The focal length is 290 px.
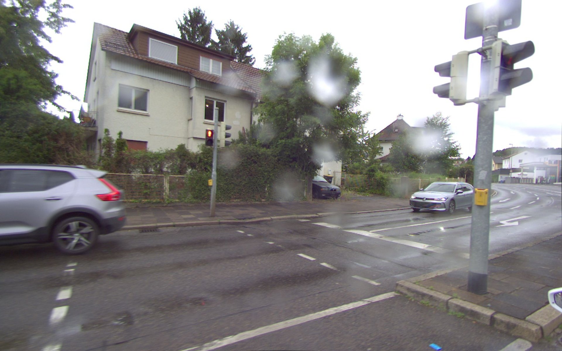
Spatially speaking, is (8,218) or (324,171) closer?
(8,218)

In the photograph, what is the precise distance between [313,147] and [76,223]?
10.3 m

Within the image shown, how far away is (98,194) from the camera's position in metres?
5.57

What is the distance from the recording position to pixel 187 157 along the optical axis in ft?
40.0

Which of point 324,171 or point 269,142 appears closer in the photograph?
point 269,142

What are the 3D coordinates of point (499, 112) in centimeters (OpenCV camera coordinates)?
(260, -76, 346)

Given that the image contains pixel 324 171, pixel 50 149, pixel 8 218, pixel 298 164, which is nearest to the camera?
pixel 8 218

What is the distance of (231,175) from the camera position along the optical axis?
13.1m

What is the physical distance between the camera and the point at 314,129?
13025 millimetres

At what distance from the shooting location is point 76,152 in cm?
1052

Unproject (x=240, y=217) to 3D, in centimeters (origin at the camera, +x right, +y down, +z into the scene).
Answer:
(-145, 131, 986)

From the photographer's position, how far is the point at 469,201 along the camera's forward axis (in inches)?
141

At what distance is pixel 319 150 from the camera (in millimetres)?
14491

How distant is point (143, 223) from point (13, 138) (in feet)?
24.9

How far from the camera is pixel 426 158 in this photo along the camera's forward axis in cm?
3471

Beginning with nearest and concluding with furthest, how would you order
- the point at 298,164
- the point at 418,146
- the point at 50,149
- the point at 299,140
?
the point at 50,149 → the point at 299,140 → the point at 298,164 → the point at 418,146

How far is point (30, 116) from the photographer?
9921 millimetres

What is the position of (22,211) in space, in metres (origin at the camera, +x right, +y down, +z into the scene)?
(-4.49, 0.56, 4.96)

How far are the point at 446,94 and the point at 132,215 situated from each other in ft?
19.3

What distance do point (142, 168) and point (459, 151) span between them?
3107cm

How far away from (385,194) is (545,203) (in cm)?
943

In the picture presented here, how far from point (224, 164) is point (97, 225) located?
24.4ft

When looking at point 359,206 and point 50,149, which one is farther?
point 359,206
